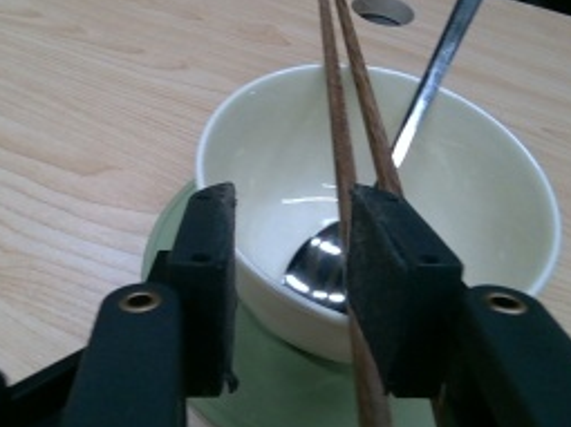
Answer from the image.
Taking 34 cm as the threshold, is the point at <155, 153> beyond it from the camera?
no
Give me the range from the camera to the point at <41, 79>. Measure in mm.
281 mm
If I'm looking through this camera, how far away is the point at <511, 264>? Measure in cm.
16.9 cm
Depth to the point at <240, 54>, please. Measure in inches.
12.7 in
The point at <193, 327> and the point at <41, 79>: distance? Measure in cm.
26.2 cm
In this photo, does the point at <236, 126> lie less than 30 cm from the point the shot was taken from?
yes
